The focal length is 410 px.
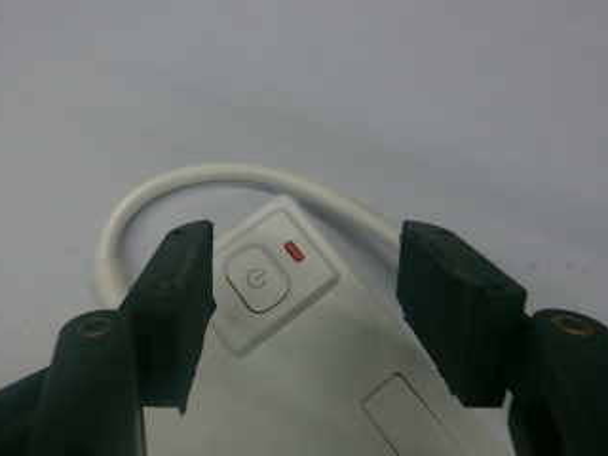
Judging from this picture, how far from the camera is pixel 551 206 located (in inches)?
6.25

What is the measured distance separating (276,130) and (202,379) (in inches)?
3.84

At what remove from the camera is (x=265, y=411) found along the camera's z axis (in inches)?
4.22

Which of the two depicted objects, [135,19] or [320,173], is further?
[135,19]

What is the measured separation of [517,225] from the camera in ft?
0.510

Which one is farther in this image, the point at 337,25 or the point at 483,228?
the point at 337,25

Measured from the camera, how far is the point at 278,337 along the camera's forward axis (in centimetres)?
11.4

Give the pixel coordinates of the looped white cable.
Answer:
(152, 194)

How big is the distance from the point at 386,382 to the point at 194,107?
124 mm

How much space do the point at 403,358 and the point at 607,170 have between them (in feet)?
0.381

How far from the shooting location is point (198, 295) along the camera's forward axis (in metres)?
0.080

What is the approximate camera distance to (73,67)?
0.552 feet

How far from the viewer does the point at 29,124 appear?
158 mm

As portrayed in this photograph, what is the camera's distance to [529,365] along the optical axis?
0.068 m

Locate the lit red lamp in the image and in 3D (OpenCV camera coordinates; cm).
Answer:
[295,251], at (-0.3, 0.7, 12.0)

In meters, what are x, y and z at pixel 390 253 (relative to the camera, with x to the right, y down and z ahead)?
(0.030, 0.009, 0.148)

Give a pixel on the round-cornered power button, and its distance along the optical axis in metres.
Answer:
(257, 278), 0.116 metres

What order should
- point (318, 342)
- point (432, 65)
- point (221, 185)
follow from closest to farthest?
point (318, 342) → point (221, 185) → point (432, 65)

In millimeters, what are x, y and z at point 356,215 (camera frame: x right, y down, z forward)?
(17, -4, 140)

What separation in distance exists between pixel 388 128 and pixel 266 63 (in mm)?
58
